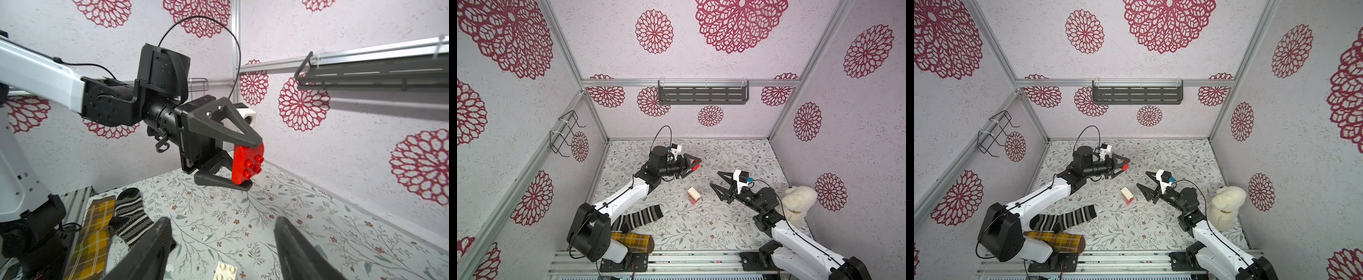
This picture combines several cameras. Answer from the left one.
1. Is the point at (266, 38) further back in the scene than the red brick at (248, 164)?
Yes
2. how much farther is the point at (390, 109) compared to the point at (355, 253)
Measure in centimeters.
6.5
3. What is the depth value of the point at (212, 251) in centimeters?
37.7
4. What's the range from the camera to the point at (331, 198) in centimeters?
52.4
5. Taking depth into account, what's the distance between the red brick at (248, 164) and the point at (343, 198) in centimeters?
55.4
